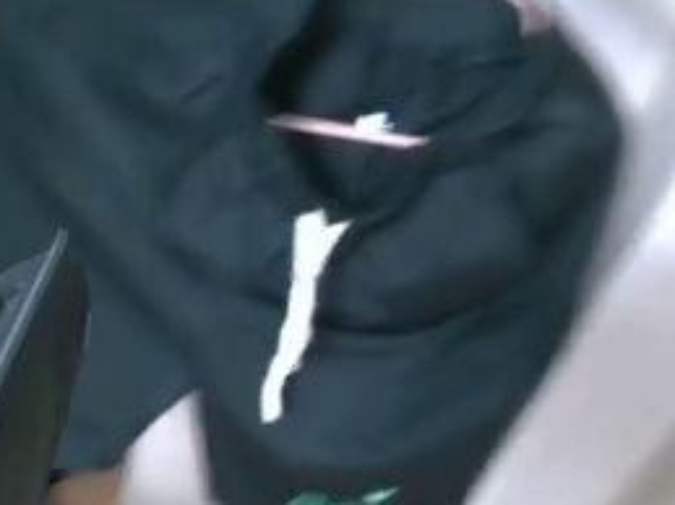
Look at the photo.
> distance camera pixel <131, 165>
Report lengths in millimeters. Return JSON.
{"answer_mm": 516}
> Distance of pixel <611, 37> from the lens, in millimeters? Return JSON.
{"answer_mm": 599}
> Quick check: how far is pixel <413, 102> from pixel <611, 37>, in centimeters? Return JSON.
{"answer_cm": 15.4}
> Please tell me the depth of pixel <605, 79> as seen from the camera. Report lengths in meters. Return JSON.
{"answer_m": 0.583}
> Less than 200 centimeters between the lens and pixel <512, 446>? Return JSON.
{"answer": true}
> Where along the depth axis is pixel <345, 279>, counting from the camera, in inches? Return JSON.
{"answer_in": 22.7}
